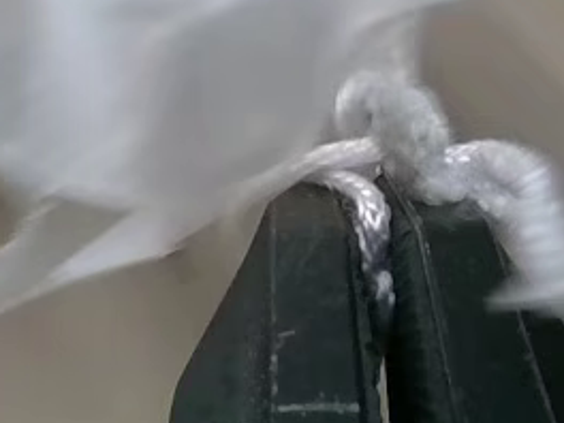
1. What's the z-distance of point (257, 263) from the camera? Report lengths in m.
Around 0.075 m
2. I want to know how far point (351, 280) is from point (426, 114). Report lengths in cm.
Around 2.8 cm
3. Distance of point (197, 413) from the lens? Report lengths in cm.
Around 6.4 cm
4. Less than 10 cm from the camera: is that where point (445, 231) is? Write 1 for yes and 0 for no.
1
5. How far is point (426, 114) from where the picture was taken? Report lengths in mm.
Around 91 mm
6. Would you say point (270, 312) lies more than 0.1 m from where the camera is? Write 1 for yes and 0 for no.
0
